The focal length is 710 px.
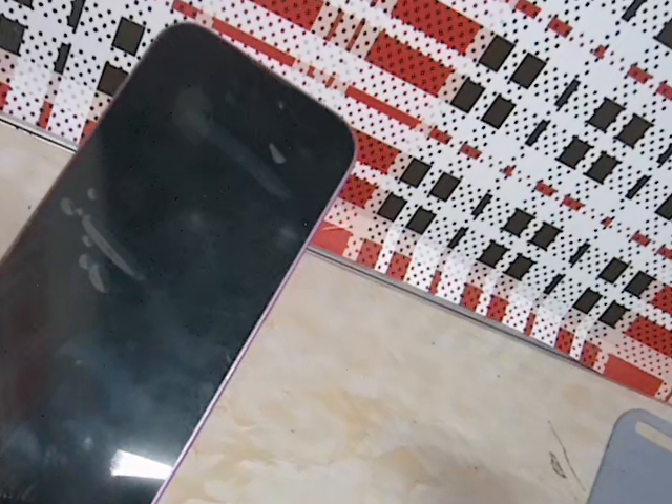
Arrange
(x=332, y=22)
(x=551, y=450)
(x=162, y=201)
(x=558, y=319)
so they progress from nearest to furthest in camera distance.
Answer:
(x=162, y=201) < (x=551, y=450) < (x=332, y=22) < (x=558, y=319)

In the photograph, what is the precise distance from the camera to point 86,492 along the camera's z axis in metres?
0.175

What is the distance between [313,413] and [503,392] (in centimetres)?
20.4

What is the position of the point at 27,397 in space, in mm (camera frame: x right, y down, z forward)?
(-83, 37, 177)

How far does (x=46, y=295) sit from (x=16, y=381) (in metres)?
0.024

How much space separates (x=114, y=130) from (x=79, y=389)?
0.072 metres

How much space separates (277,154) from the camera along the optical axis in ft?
0.720

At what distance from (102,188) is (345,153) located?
74mm

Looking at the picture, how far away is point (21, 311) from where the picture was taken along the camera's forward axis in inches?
7.24

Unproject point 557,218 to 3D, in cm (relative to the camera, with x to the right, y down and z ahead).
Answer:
(18.3, -2.1, 68.0)

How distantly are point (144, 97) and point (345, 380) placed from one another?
0.265 m

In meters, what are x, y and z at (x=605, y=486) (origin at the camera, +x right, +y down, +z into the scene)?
(0.109, 0.094, 0.315)

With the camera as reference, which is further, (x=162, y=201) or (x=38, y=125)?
(x=38, y=125)

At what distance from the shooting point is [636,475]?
1.048 ft

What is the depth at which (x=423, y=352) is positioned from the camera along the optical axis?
529mm

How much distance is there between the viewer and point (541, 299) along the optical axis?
28.38 inches

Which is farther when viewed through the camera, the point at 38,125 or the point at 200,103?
the point at 38,125

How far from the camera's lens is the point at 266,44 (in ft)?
1.806

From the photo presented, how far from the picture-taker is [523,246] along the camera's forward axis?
2.258ft

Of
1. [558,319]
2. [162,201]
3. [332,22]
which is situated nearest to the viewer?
[162,201]

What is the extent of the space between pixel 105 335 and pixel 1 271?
3.4 centimetres

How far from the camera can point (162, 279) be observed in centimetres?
19.9

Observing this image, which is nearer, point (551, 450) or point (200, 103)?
point (200, 103)
